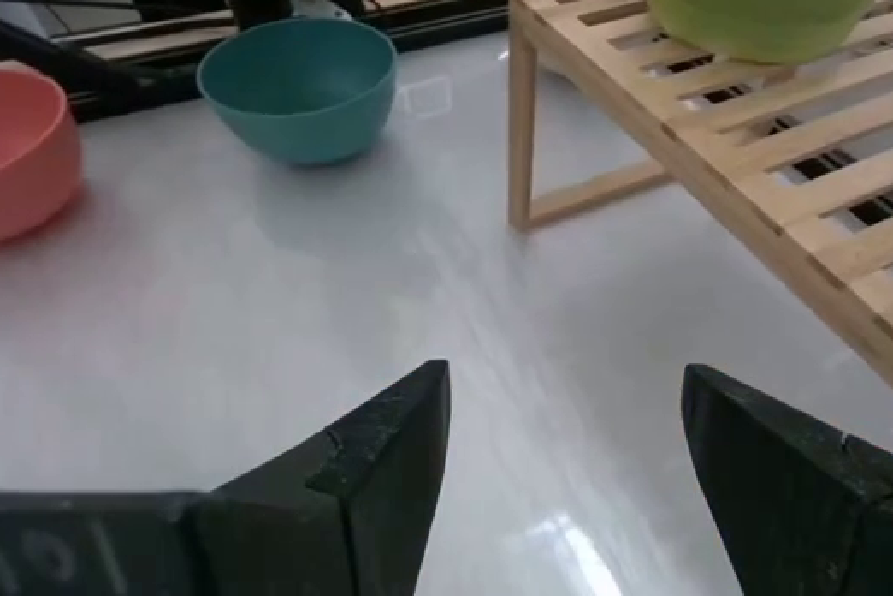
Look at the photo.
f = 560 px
(1) Which vertical edge of the frame is the closest one to the lime green bowl @ (772, 21), left or right?
Solution: right
(2) To move the dark teal bowl @ (296, 79) toward the middle of the image, do I slide it right or left?
Solution: right
